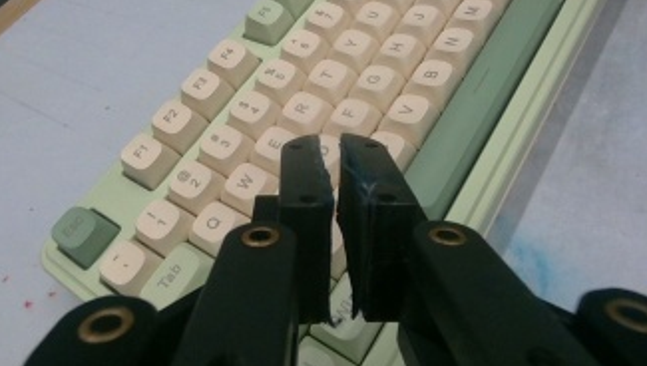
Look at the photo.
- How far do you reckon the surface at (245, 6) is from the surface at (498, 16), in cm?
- 15.9 centimeters or so.
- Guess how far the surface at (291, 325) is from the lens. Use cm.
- I'd say 6.2 centimeters.
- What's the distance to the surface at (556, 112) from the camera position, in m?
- It's roughly 0.179 meters from the lens.
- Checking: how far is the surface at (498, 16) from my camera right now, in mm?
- I'd say 183 millimeters.
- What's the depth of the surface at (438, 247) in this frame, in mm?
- About 75 millimeters.
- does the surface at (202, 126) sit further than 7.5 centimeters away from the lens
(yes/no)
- yes
